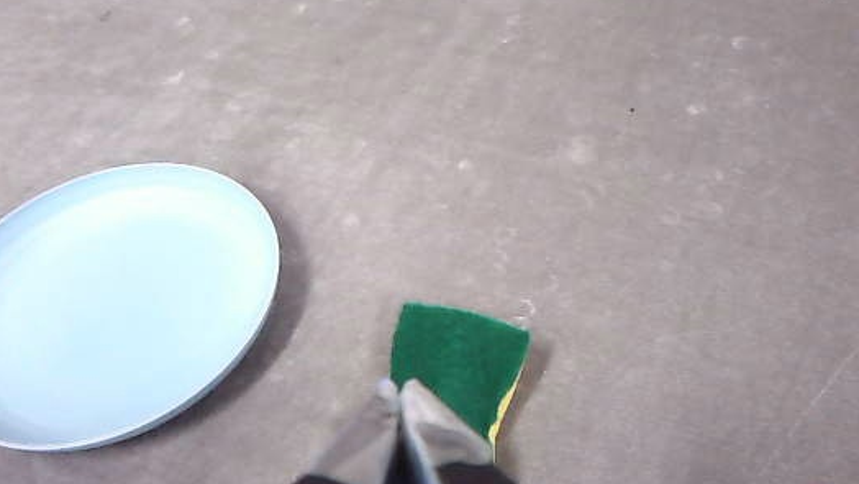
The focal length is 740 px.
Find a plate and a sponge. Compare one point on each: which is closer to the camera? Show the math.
Plate: pixel (113, 297), depth ≈ 43.7 cm
Sponge: pixel (466, 355), depth ≈ 35.1 cm
Depths: 35.1 < 43.7
Answer: sponge
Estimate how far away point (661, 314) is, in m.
0.396
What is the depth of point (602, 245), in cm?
43.0
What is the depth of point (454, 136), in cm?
50.4
